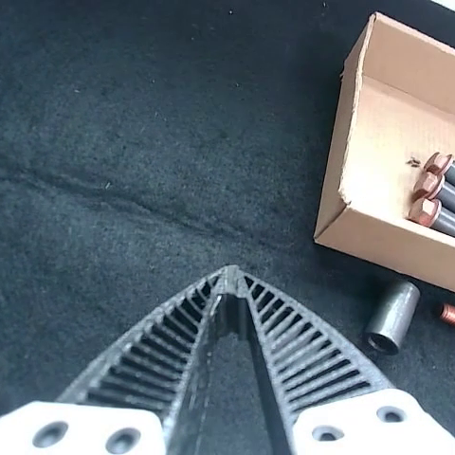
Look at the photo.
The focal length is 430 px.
Query: depth of the loose sleeve
Result: It's 20.4 centimetres away.
Query: I'm curious how wide the loose sleeve is.
Result: I'd estimate 1.7 centimetres.
Query: From the loose sleeve at (393, 316), how far is the box at (425, 250)?
Result: That's roughly 3.4 centimetres.
Query: Give me a length estimate for the loose sleeve.
Result: Approximately 3.7 centimetres.
Query: What's the z-distance of the box from the camera?
Result: 20.6 centimetres.
